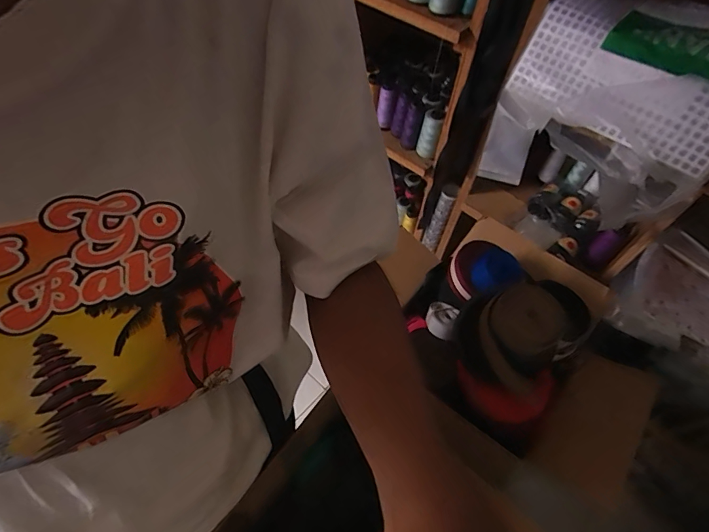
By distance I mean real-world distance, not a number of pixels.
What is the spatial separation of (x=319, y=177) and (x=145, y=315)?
132 millimetres

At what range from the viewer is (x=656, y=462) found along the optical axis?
106.6cm

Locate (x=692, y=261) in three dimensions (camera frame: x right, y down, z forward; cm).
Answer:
(65.1, -0.9, 80.4)

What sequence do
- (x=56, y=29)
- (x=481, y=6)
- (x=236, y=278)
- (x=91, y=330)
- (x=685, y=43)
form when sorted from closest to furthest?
(x=56, y=29) < (x=91, y=330) < (x=236, y=278) < (x=685, y=43) < (x=481, y=6)

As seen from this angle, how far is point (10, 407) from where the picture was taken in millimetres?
198

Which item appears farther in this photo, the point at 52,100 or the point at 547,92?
the point at 547,92

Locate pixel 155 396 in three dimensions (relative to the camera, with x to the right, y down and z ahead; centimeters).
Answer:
(-13.1, 8.6, 27.0)

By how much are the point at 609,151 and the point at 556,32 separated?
0.19 meters

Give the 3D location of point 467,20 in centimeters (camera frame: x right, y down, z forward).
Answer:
(19.6, -42.8, 72.4)

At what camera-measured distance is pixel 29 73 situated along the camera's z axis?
0.480 feet

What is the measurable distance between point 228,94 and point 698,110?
24.62 inches

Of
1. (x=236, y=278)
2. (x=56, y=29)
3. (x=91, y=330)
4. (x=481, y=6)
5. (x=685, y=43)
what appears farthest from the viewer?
(x=481, y=6)

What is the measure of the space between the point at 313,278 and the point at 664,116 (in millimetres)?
569

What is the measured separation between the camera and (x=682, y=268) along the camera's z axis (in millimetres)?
808

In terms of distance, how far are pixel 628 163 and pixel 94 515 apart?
748 millimetres

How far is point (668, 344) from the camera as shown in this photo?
78.8 centimetres

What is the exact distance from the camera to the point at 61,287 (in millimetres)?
200

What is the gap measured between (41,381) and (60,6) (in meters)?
0.17

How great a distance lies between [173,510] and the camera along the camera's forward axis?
35.3 centimetres

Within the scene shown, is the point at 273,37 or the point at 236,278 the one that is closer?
the point at 273,37

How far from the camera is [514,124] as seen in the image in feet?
2.18

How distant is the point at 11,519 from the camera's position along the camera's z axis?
12.13 inches
